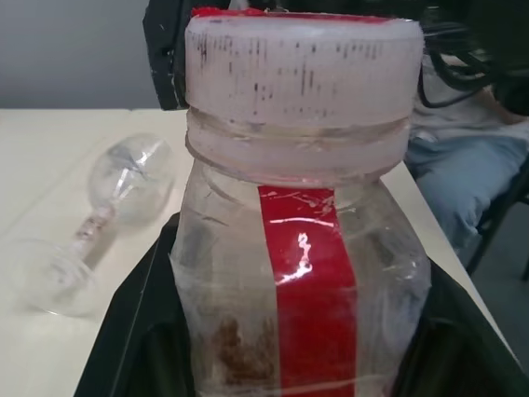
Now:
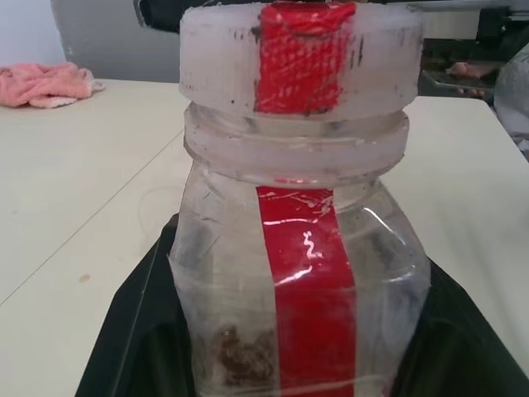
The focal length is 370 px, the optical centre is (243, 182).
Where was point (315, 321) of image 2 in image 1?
on the gripper
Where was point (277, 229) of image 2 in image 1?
moved
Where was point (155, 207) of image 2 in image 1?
[38, 253]
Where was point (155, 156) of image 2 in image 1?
[44, 194]
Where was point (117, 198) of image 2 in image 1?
out of view
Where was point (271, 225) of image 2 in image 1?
moved
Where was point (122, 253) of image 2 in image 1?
out of view
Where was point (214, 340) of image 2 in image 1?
moved
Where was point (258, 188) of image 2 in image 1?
moved
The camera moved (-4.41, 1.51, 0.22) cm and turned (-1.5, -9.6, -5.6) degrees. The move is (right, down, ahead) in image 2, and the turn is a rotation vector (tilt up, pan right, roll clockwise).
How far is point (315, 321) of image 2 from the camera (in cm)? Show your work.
Same point in image 1: it moves with the camera, so can't triangulate
Estimated depth ≈ 5.7 cm
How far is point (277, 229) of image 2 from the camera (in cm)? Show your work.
Same point in image 1: it moved, so can't triangulate
Estimated depth ≈ 6.1 cm
